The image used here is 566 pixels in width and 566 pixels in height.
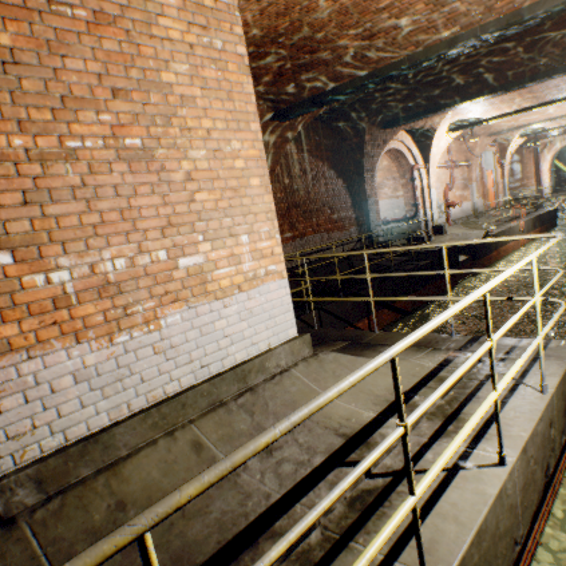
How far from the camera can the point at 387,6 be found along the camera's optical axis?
6205 mm

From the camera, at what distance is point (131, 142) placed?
3490mm

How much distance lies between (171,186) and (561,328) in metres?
21.0

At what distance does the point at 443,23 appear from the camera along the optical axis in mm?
6647

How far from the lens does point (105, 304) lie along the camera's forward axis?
10.8 ft

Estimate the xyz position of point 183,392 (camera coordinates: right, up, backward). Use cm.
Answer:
(-83, -94, -366)

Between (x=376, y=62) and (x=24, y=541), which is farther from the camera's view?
(x=376, y=62)

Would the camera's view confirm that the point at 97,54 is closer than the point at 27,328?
No

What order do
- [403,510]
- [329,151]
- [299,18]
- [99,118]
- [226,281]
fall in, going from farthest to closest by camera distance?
[329,151] > [299,18] > [226,281] > [99,118] > [403,510]

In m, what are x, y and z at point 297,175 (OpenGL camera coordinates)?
(0.46, 3.06, -12.35)

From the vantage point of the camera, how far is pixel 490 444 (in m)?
3.24

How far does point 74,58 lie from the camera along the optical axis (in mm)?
3204

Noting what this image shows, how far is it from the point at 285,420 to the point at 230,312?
9.10ft

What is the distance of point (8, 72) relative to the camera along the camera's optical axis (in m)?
2.91

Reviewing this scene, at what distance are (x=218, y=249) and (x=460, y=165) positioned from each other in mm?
19730

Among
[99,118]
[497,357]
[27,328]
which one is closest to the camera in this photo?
[27,328]

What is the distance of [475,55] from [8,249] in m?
9.96

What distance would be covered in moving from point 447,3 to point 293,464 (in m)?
6.59

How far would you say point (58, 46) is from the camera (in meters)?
3.13

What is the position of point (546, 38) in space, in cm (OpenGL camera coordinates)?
(552, 510, -880)

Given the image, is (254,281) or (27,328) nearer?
(27,328)

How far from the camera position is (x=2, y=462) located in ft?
9.16

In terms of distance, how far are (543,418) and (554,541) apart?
3.68ft
